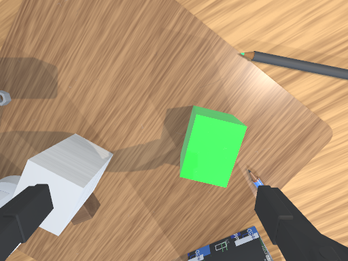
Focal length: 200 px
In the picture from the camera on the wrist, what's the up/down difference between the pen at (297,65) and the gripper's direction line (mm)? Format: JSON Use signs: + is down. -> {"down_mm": -59}
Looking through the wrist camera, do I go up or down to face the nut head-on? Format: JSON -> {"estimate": "up"}
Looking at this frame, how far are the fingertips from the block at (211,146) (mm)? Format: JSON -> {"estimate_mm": 74}
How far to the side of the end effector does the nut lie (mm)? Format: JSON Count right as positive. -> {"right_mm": -155}
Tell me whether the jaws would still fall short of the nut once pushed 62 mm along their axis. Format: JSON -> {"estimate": true}
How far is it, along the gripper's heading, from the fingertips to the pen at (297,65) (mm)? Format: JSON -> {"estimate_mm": 104}
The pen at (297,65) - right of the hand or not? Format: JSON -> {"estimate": true}
